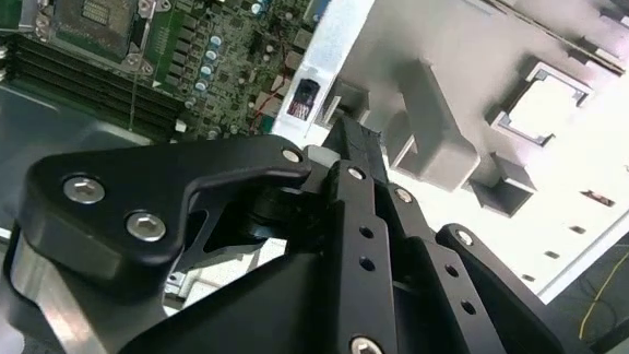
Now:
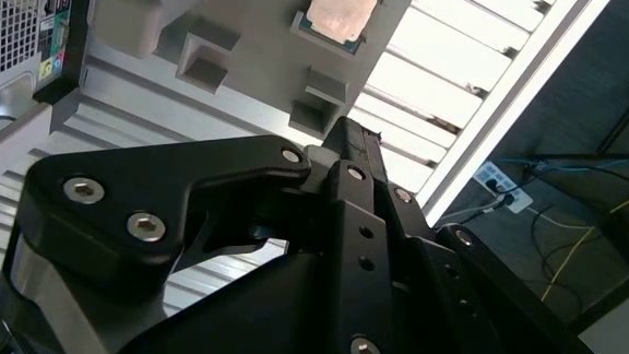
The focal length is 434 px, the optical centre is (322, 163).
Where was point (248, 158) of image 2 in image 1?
on the gripper
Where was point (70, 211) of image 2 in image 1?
on the gripper
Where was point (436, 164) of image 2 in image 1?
[583, 230]
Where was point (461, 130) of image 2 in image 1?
[613, 203]
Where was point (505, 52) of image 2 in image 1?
out of view
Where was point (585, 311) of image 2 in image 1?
[621, 325]
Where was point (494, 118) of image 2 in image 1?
out of view
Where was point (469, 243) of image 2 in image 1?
on the gripper
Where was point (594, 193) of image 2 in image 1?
out of view
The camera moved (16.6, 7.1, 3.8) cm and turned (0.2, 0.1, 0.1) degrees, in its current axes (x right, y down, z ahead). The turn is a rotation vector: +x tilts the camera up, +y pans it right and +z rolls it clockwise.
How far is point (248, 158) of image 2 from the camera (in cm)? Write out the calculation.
Match in image 1: it moves with the camera, so can't triangulate
Depth ≈ 10.2 cm
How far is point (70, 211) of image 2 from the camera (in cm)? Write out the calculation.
Match in image 1: it moves with the camera, so can't triangulate
Depth ≈ 6.7 cm
